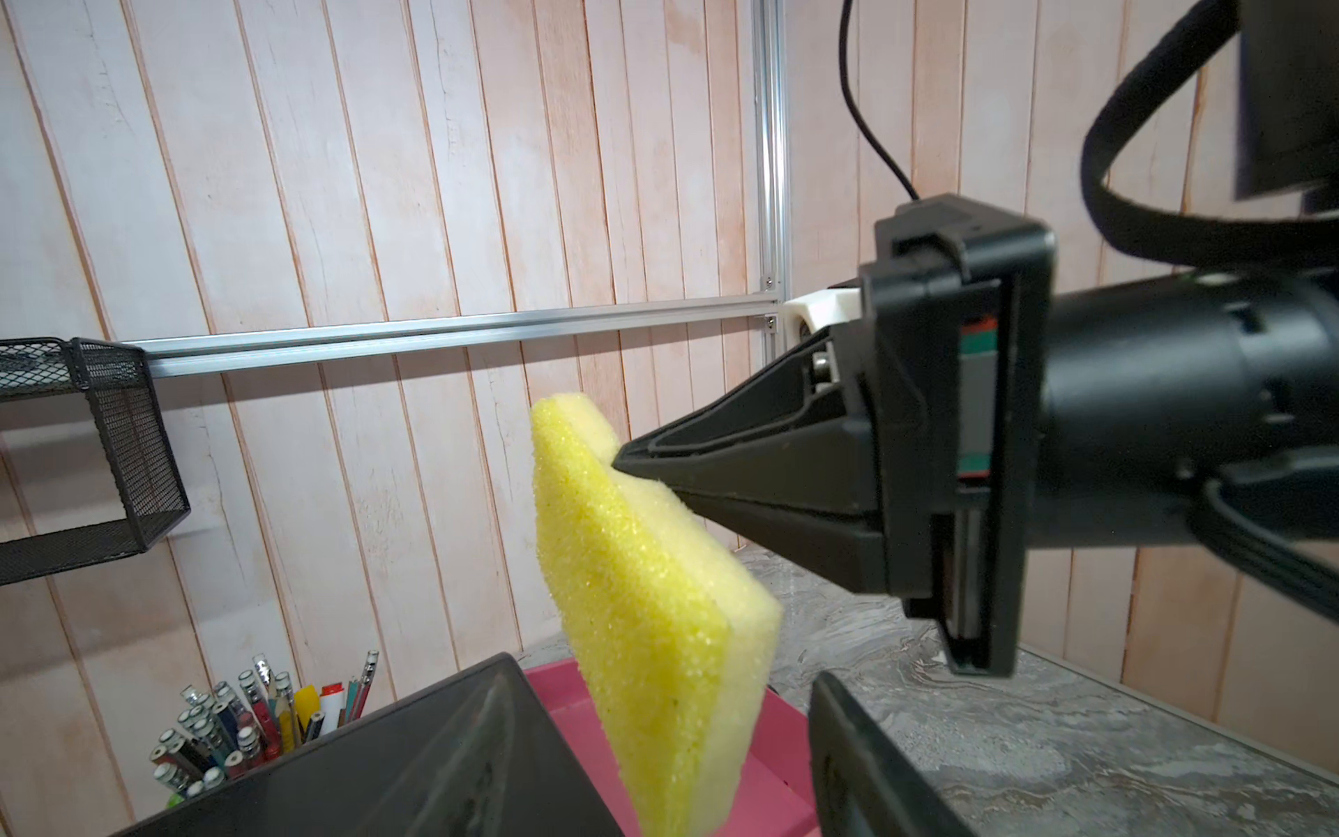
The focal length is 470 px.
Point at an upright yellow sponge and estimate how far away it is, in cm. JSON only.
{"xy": [653, 616], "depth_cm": 10.2}
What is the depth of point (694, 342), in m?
0.706
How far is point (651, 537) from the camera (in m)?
0.111
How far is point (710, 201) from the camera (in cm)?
68.7
